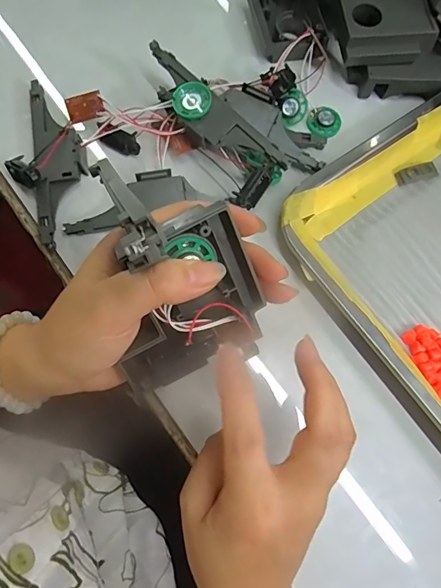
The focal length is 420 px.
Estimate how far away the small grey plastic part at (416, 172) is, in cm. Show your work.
Opposite edges: (395, 178), (437, 169)
True size ≈ 3.5 cm
Apparent size = √((437 - 395)² + (178 - 169)²) = 43 px
Distance from the camera = focal length × true size / apparent size = 420 × 3.5 / 43 = 34.2 cm
